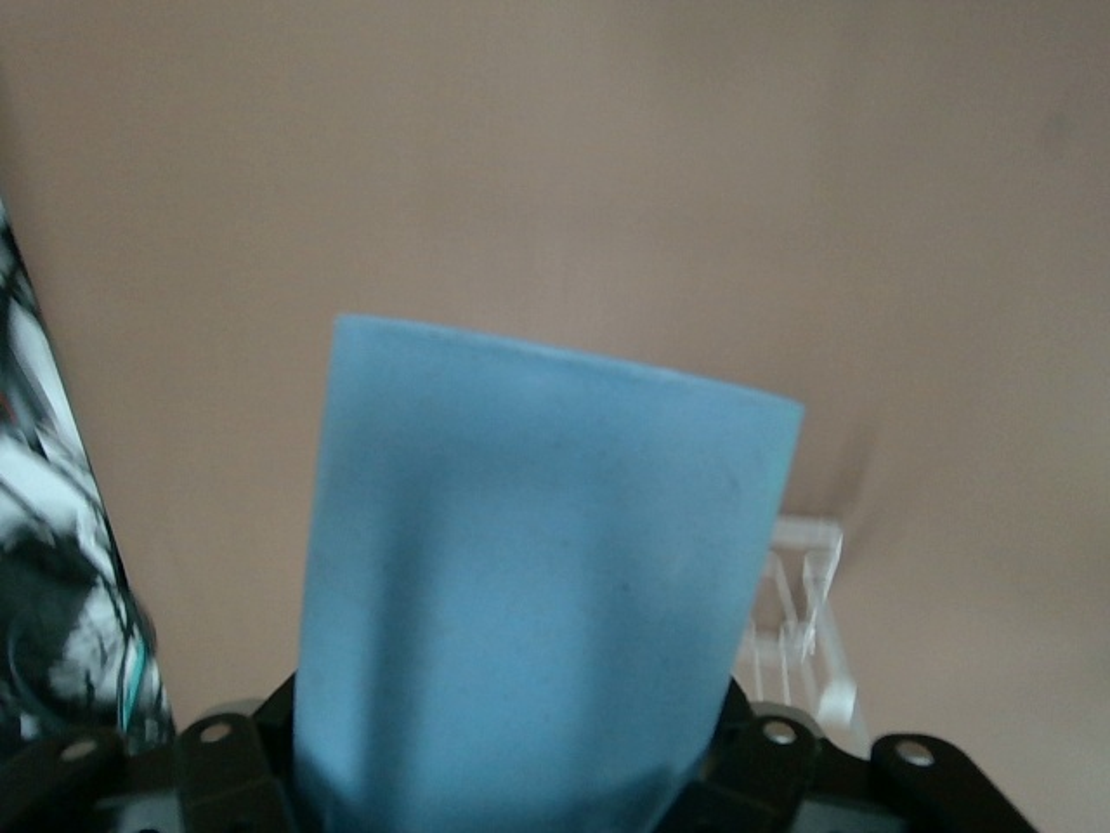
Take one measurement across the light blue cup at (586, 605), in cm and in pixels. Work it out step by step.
Actual size ≈ 7.0 cm
Edge pixels: (307, 569), (742, 626)
Size in the image = sqrt((742 - 307)^2 + (626 - 569)^2) = 439 px
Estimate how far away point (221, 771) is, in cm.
9.8
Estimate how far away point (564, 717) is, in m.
0.095
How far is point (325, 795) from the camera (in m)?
0.102
